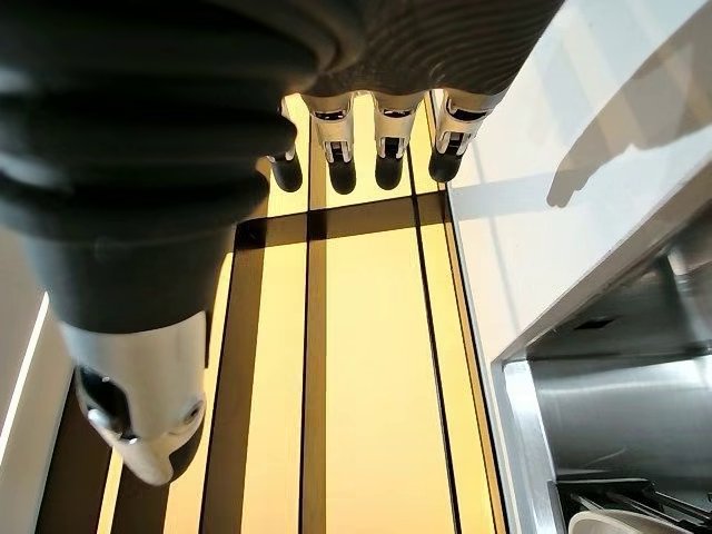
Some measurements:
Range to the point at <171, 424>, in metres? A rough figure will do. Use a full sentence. The point at <171, 424> sits 0.08 metres from the camera.
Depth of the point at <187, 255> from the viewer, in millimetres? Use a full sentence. The point at <187, 255> has a depth from the camera of 65 millimetres.
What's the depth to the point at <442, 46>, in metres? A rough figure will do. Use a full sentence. The camera is separated from the point at <442, 46> by 0.08 metres.
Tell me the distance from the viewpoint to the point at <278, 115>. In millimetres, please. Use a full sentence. Relative to the camera, the point at <278, 115> sits at a depth of 67 millimetres.
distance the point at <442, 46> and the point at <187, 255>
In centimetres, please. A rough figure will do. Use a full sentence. The Euclidean distance from the point at <442, 46> to the point at <187, 255> measures 7 centimetres.
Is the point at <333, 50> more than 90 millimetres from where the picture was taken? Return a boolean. False
